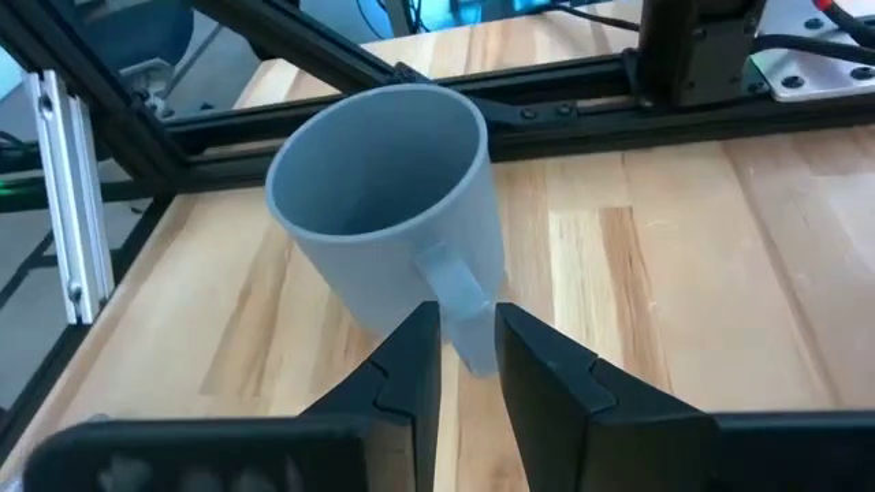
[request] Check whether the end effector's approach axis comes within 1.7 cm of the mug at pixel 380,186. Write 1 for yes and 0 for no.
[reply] 0
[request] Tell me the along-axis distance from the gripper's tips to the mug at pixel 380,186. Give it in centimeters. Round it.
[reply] About 11 cm along the axis.
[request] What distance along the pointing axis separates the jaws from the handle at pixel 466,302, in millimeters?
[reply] 28 mm in the pointing direction.
